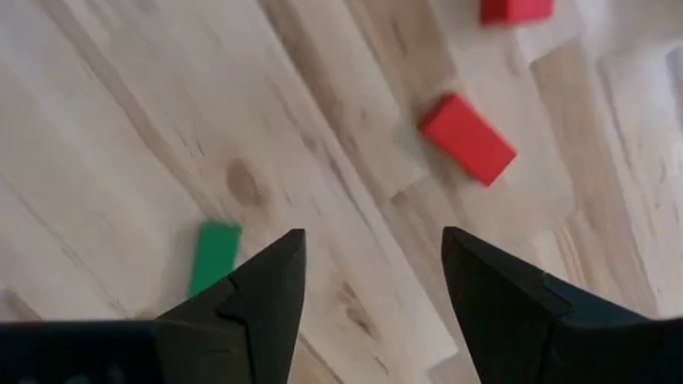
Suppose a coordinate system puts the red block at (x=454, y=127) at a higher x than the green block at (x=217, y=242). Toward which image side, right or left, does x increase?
Right
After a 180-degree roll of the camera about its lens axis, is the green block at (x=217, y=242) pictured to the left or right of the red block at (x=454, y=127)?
Right
